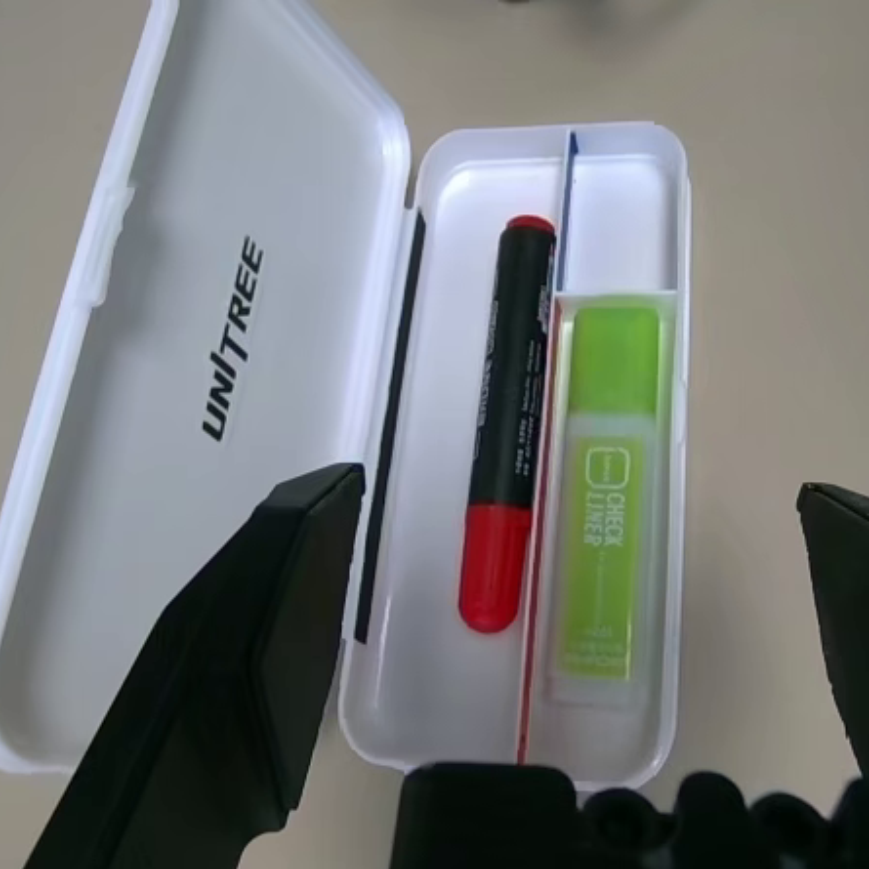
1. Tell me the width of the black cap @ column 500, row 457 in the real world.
Approx. 1.8 cm
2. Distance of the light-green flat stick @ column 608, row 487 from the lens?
Approx. 20.7 cm
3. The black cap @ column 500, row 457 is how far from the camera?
Approx. 21.2 cm
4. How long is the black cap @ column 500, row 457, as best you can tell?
Approx. 12.4 cm
